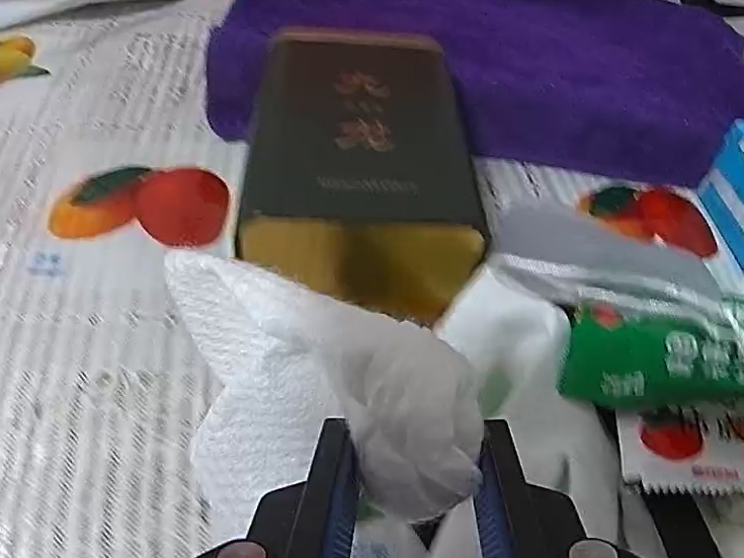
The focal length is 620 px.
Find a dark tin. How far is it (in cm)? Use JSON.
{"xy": [363, 175], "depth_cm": 19.3}
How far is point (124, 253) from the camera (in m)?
0.235
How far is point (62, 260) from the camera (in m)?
0.227
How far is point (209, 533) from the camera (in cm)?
16.9
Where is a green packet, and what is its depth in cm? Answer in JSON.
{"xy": [738, 368], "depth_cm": 18.1}
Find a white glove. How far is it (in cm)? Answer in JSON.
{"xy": [414, 439], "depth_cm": 10.7}
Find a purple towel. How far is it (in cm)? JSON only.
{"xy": [505, 54], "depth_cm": 38.5}
